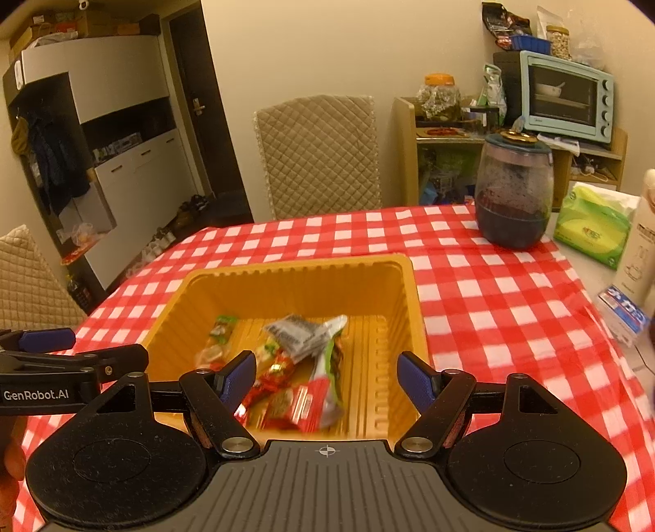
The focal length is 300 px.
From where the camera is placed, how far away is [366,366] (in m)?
0.292

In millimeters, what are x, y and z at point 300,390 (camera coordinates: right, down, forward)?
(-22, 87, 236)

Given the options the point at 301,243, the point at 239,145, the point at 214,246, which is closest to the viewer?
the point at 301,243

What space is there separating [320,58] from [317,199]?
60.2 centimetres

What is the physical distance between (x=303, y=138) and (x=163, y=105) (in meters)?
2.342

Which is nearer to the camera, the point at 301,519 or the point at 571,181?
the point at 301,519

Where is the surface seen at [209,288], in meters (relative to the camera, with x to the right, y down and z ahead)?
(-0.146, 0.007, 0.364)

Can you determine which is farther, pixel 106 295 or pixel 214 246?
pixel 106 295

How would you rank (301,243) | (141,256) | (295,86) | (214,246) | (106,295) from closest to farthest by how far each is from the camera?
1. (301,243)
2. (214,246)
3. (295,86)
4. (106,295)
5. (141,256)

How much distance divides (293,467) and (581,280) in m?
0.457

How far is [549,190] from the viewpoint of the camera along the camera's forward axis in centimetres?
33.3

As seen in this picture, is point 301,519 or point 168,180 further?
point 168,180

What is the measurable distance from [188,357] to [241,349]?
0.210 ft

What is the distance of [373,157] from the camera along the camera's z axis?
1018 millimetres

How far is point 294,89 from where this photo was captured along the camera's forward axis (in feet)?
3.524

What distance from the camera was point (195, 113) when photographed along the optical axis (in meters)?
2.564

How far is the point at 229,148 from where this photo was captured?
2781 millimetres

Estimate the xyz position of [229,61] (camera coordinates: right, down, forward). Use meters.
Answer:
(-0.415, -0.946, 1.007)

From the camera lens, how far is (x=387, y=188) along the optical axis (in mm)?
1279

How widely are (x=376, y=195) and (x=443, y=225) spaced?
653mm

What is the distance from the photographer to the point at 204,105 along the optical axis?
2518mm

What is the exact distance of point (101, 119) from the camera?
5.394ft

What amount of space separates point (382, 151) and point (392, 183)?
0.150 metres
